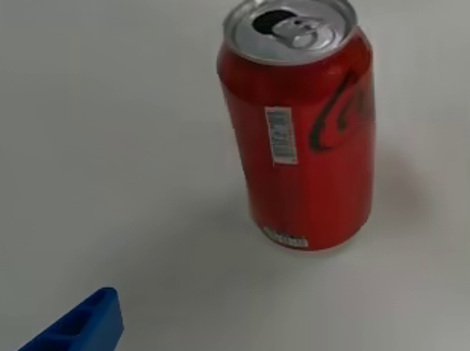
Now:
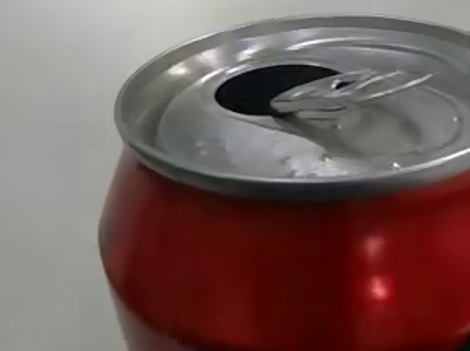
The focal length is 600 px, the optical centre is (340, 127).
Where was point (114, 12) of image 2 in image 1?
out of view
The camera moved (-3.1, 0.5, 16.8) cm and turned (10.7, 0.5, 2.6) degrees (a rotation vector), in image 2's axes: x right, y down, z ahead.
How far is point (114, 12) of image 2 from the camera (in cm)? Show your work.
In image 1: out of view, so can't triangulate
Estimated depth ≈ 44.8 cm
